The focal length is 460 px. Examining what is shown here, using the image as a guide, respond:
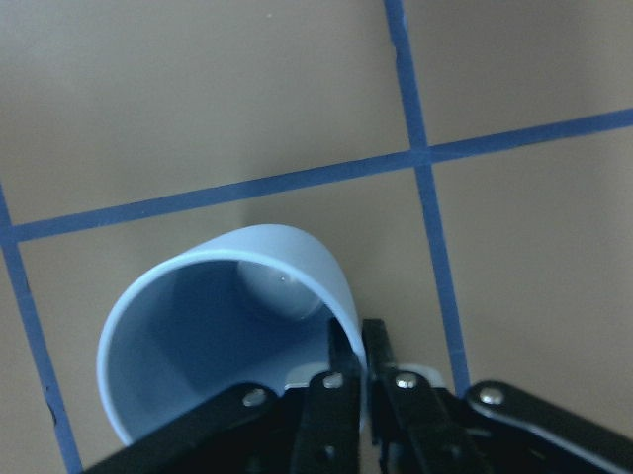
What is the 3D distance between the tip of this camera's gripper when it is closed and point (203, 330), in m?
0.074

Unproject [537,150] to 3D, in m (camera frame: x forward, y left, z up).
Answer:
(0.257, -0.118, 0.047)

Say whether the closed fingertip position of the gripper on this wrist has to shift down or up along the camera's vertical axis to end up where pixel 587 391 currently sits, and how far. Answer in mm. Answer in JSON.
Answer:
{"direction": "down", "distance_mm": 55}

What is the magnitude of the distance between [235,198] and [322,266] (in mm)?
92

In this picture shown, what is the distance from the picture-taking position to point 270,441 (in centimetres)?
10.4

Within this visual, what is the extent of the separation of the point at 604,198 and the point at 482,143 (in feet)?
0.255

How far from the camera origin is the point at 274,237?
0.635ft

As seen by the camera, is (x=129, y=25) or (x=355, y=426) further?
(x=129, y=25)

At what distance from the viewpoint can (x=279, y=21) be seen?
245mm

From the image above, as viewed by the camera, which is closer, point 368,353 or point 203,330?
point 368,353

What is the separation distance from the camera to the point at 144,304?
0.155m

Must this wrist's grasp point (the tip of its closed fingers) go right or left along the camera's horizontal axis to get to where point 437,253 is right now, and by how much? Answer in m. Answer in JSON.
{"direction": "right", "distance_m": 0.053}

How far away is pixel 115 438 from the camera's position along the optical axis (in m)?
0.273

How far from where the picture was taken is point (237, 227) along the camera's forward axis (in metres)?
0.259

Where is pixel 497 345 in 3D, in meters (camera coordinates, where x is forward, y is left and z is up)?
(0.271, -0.101, -0.065)

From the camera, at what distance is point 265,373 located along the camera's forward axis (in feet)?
0.637

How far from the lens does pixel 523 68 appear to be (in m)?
0.251

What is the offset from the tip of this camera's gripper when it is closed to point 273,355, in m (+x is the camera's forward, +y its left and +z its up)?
(0.052, 0.035, -0.016)

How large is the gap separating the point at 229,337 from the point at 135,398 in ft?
0.221

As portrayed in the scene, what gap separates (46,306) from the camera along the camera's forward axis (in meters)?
0.261

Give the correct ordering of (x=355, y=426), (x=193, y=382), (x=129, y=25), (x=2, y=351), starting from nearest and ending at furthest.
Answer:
(x=355, y=426) < (x=193, y=382) < (x=129, y=25) < (x=2, y=351)

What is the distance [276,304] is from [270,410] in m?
0.135

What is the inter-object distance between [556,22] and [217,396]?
0.256 m

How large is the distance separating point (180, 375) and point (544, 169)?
0.708 ft

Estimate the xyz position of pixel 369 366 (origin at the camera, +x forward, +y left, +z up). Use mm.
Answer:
(132, -13, -38)

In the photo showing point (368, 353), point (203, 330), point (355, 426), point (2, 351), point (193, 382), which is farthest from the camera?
point (2, 351)

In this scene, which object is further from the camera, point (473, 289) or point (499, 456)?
point (473, 289)
